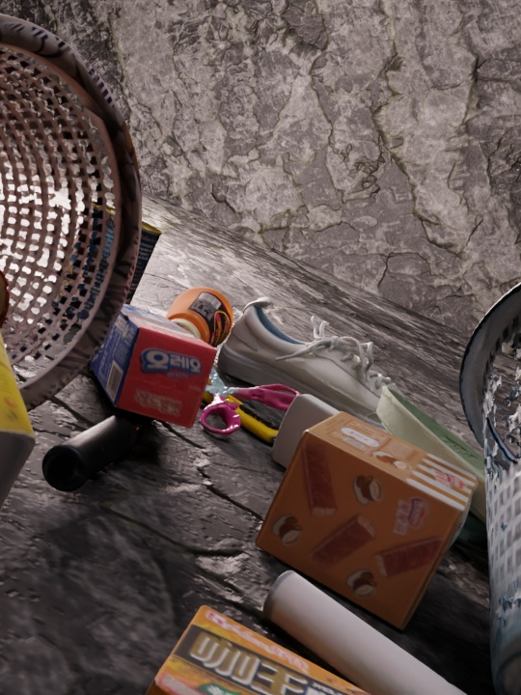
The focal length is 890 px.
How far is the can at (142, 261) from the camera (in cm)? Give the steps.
Edge pixels: (111, 206), (79, 322)
Real size ≈ 11.5 cm
Apparent size = √((111 − 79)² + (322 − 206)²) = 120 px
Distance from the camera = focal length × real size ÷ apparent size = 890 × 11.5 ÷ 120 = 85.3 cm
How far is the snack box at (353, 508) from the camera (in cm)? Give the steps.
Edge pixels: (285, 470), (447, 550)
Real size ≈ 10.7 cm
Apparent size = √((447 − 285)² + (550 − 470)²) = 181 px
Distance from the camera = focal length × real size ÷ apparent size = 890 × 10.7 ÷ 181 = 52.6 cm
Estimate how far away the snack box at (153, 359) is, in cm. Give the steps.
Edge pixels: (99, 348), (208, 383)
Real size ≈ 8.4 cm
Apparent size = √((208 − 99)² + (383 − 348)²) = 114 px
Distance from the camera = focal length × real size ÷ apparent size = 890 × 8.4 ÷ 114 = 65.6 cm
